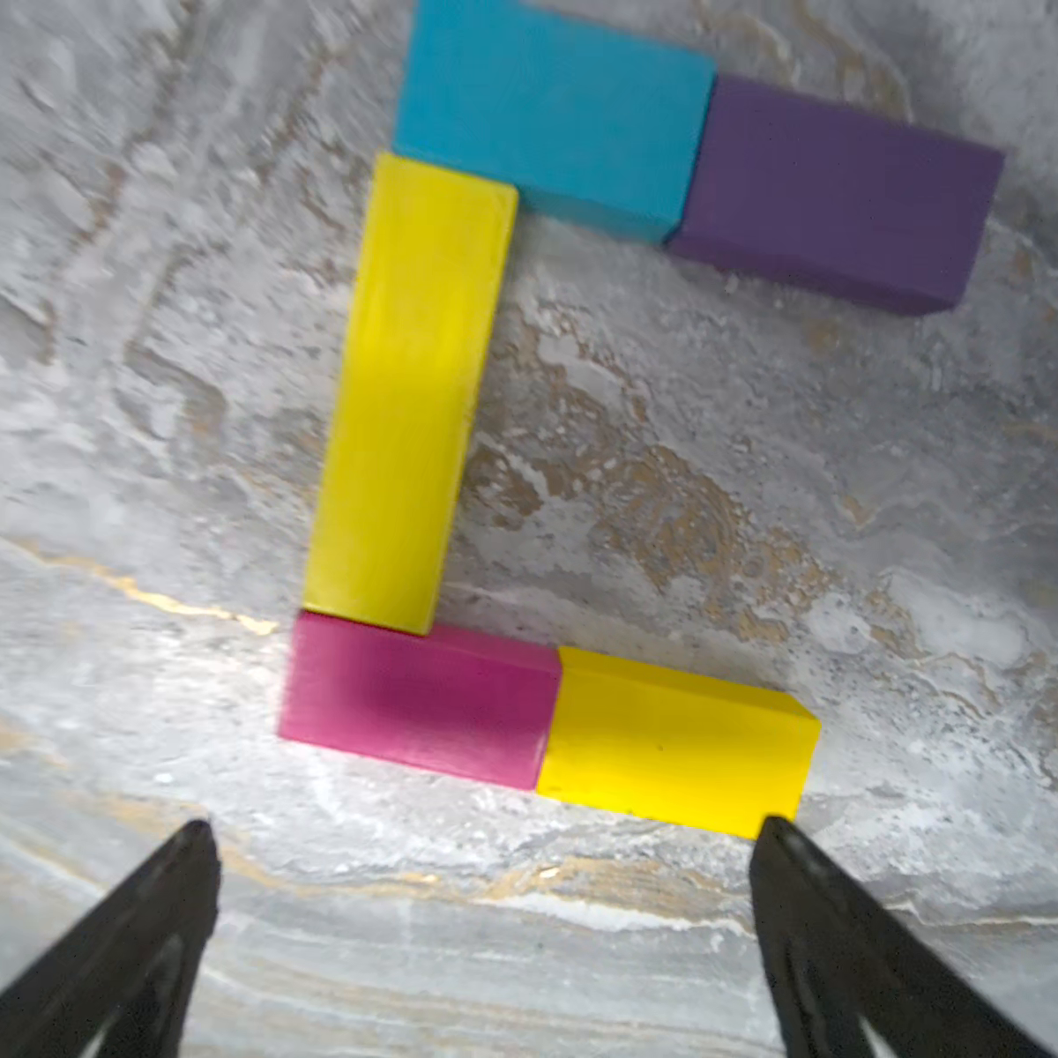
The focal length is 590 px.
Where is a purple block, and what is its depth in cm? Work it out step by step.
Pixel: (837, 192)
Edge pixels: (695, 161), (980, 243)
Size in pixels = sqrt((980 - 695)**2 + (243 - 161)**2) = 297 px
Physical size ~ 6.2 cm
Depth = focal length * physical size / size in pixels = 590 * 6.2 / 297 = 12.3 cm
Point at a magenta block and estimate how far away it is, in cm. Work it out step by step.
Pixel: (413, 702)
Edge pixels: (289, 667), (552, 722)
Size in pixels = sqrt((552 - 289)**2 + (722 - 667)**2) = 269 px
Physical size ~ 5.9 cm
Depth = focal length * physical size / size in pixels = 590 * 5.9 / 269 = 12.9 cm
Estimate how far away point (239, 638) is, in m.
0.14
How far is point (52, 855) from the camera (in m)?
0.15
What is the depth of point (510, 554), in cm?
14.5
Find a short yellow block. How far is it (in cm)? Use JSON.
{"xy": [675, 741], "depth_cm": 13.6}
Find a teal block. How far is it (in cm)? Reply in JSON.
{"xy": [552, 120], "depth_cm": 11.8}
